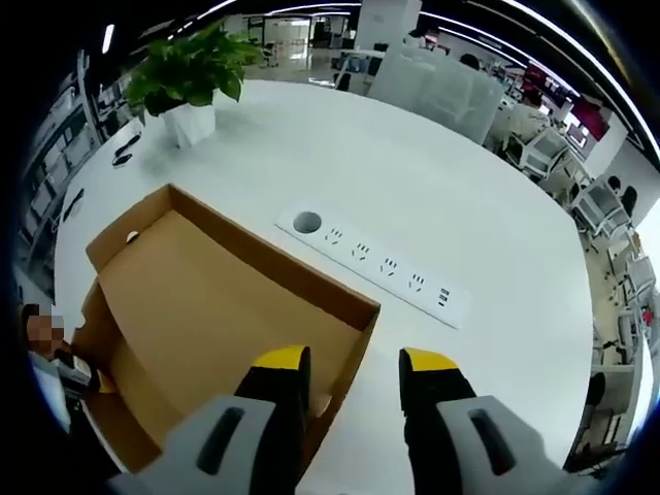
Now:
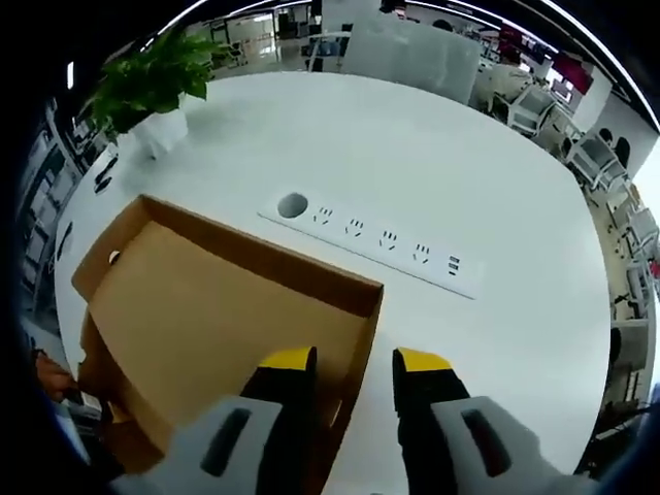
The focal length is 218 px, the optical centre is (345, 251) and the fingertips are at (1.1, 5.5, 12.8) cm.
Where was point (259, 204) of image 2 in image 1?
[276, 215]
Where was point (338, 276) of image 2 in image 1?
[341, 291]
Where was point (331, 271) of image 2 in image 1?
[335, 285]
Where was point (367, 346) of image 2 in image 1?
[359, 357]
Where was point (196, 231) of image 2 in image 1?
[215, 228]
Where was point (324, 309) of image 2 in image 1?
[324, 318]
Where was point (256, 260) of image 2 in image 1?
[267, 264]
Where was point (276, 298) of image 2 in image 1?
[282, 302]
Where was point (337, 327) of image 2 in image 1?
[334, 335]
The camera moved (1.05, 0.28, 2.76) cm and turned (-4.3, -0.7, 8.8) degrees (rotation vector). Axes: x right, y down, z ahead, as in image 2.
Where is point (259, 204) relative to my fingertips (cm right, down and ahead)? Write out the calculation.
Match in image 1: (276, 215)
Lens distortion: too large to triangulate
Depth by eye ≈ 27.4 cm
Right of the camera ≈ -11.6 cm
Down from the camera ≈ -6.4 cm
Offset = (right, down, depth) - fingertips = (-11.6, -6.4, 27.4) - (1.1, 5.5, 12.8) = (-12.7, -11.9, 14.6) cm
Would closing now pinch that exact spot? no
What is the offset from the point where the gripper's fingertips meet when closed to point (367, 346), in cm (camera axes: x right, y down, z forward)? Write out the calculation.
Match in image 1: (359, 357)
Lens distortion: too large to triangulate
Depth by eye ≈ 11.4 cm
Right of the camera ≈ 1.3 cm
Down from the camera ≈ 5.3 cm
Offset = (right, down, depth) - fingertips = (1.3, 5.3, 11.4) - (1.1, 5.5, 12.8) = (0.2, -0.2, -1.4) cm
Would closing now pinch that exact spot? yes
